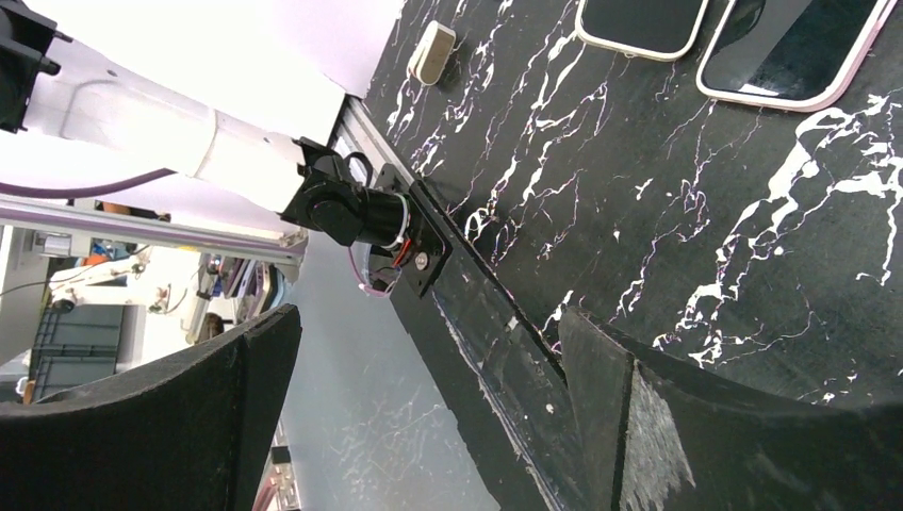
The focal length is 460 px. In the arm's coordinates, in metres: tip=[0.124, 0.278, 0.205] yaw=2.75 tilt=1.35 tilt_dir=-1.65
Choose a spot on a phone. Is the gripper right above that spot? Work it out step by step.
Phone: pixel (788, 48)
Spot straight below the gripper: (708, 352)
Offset right in the image ~ 0.074 m
Offset up in the image ~ 0.148 m
Image right, in the arm's axes = (cos(yaw), sin(yaw)) = (cos(2.75), sin(2.75)) = (-0.924, 0.382)
Image up, in the arm's axes = (-sin(yaw), cos(yaw)) = (-0.382, -0.924)
Move = offset right * image right + offset up * image up = 0.074 * (-0.924, 0.382) + 0.148 * (-0.382, -0.924) = (-0.125, -0.108) m
Goal = tip + move = (0.124, 0.278) + (-0.125, -0.108) = (-0.001, 0.170) m
Distance to move = sqrt((-0.125)**2 + (-0.108)**2) = 0.165 m
Lined up (within 0.02 m)? 0.165 >= 0.02, so no
